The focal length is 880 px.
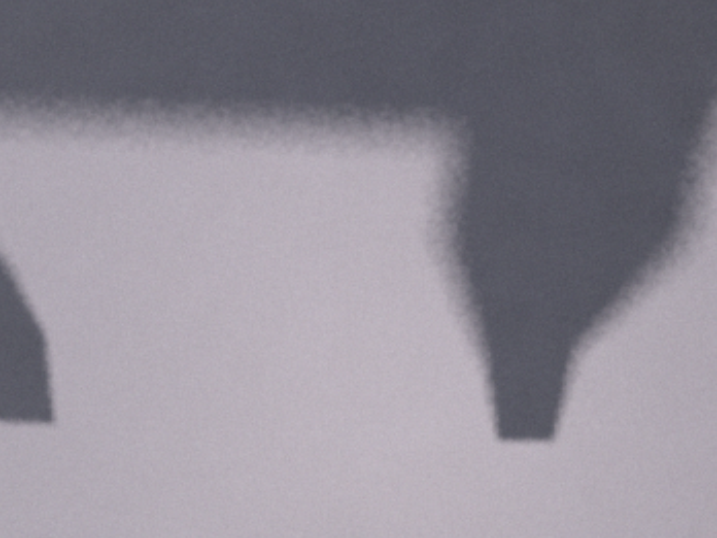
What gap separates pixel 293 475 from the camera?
0.445 feet

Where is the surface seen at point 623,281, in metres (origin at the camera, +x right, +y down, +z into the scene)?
(0.035, 0.002, 0.124)

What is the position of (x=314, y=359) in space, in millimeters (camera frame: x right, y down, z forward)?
(-6, 13, 126)

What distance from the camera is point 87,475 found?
0.13 m

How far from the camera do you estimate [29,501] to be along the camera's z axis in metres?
0.13

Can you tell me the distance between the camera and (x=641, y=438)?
13.7 cm

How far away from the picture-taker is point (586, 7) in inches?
4.15

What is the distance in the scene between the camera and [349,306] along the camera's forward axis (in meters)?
0.12

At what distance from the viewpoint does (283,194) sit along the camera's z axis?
0.372ft

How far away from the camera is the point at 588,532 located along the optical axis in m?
0.15

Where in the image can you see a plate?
[235,231]

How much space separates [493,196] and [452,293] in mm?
15
